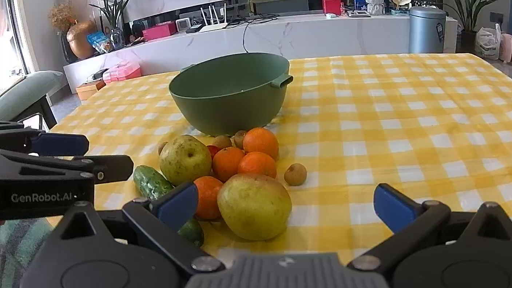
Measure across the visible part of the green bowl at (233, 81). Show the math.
Physical size: about 16.2 cm
Edges: (179, 109), (292, 77)
Size in the image = sqrt((292 - 179)^2 + (109 - 77)^2) = 117 px
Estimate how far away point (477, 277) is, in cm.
4.0
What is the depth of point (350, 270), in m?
0.050
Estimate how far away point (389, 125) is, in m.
0.381
